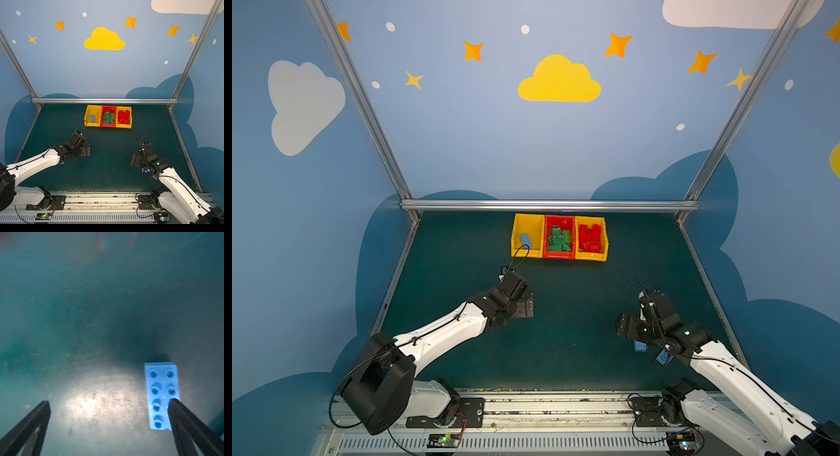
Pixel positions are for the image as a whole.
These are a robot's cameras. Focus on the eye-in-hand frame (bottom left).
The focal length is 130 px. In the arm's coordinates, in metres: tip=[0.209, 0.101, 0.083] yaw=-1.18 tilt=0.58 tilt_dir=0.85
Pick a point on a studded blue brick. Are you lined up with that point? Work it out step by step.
Studded blue brick: pixel (161, 387)
Going straight down, the gripper lands at: (118, 380)
Offset right in the picture ~ 0.049 m
Offset up in the picture ~ 0.000 m
Picture right, in the arm's axes = (cos(yaw), sin(yaw)) = (cos(-1.18), sin(-1.18)) = (0.381, -0.925)
Picture up, in the arm's axes = (-sin(yaw), cos(yaw)) = (0.925, 0.381)
Move = offset right * picture right + offset up * picture up = 0.049 * (0.381, -0.925) + 0.000 * (0.925, 0.381) = (0.019, -0.045) m
Target = tip + move = (0.209, 0.101) + (0.019, -0.045) = (0.228, 0.056) m
Distance to move = sqrt(0.019**2 + (-0.045)**2) = 0.049 m
Lined up (within 0.02 m)? 0.049 >= 0.02, so no
